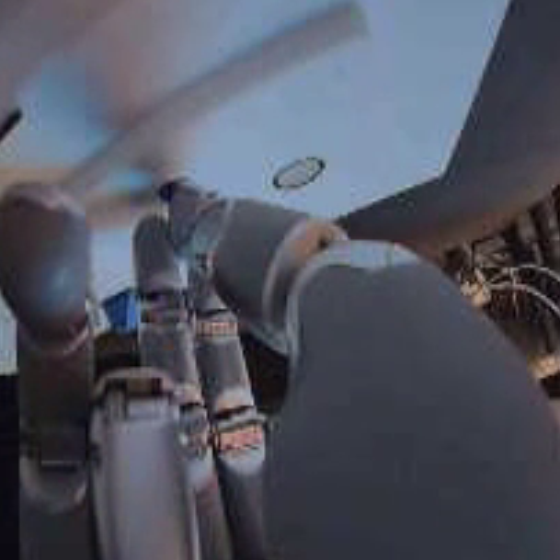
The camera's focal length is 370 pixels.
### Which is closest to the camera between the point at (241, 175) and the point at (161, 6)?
point at (161, 6)

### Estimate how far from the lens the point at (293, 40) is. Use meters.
0.092

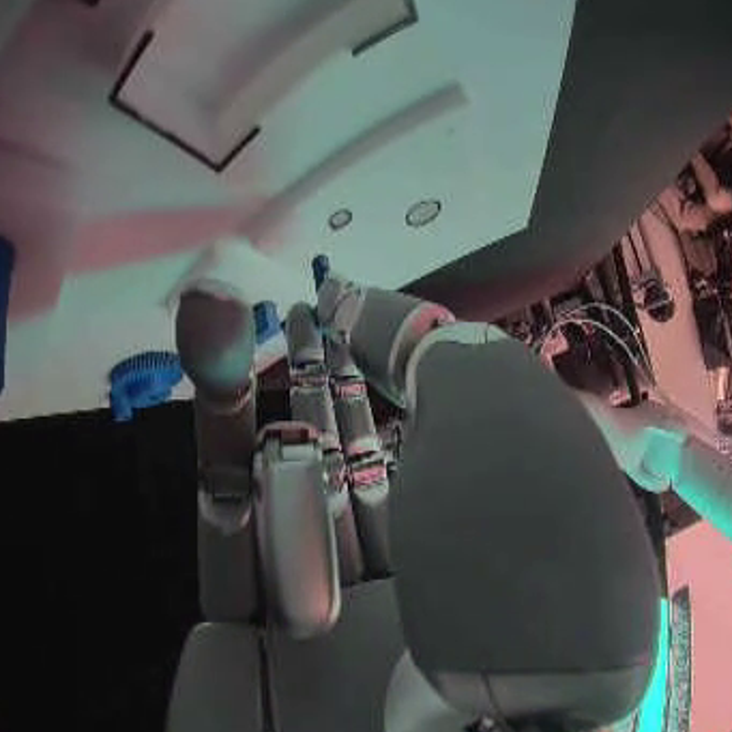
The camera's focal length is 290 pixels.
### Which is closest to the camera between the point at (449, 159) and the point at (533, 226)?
point at (449, 159)

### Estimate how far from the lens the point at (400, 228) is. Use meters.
0.179

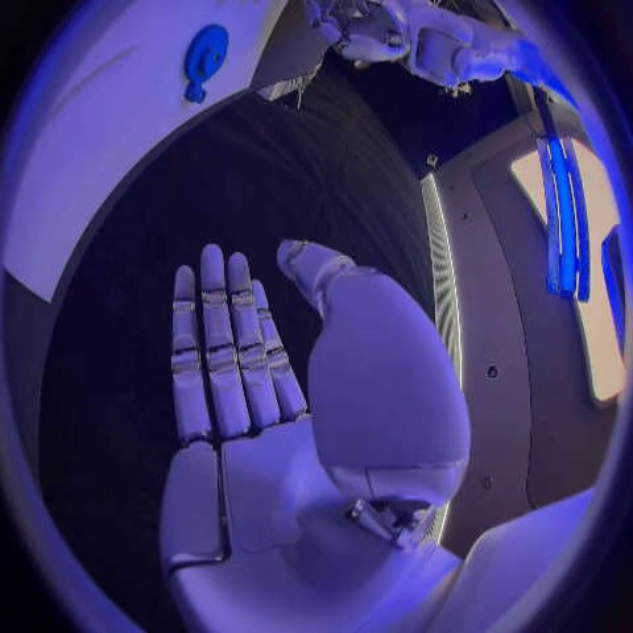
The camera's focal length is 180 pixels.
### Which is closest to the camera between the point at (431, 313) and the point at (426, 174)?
point at (431, 313)

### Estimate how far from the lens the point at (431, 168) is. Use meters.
2.205

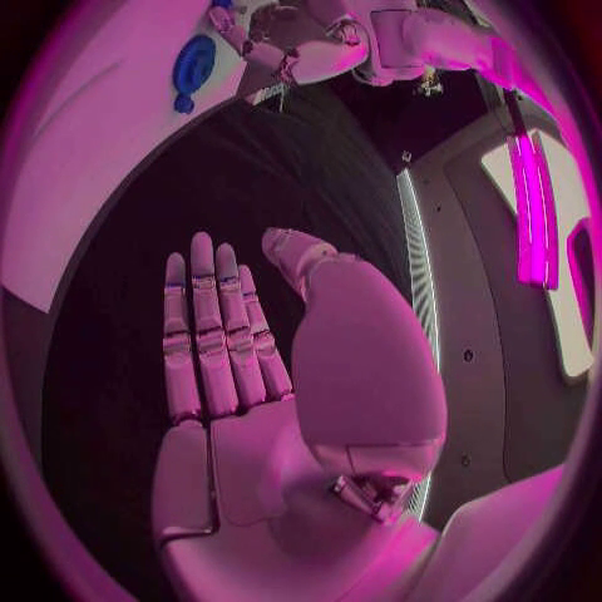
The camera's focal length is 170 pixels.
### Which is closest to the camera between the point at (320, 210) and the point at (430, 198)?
point at (320, 210)

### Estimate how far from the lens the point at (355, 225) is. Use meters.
1.170

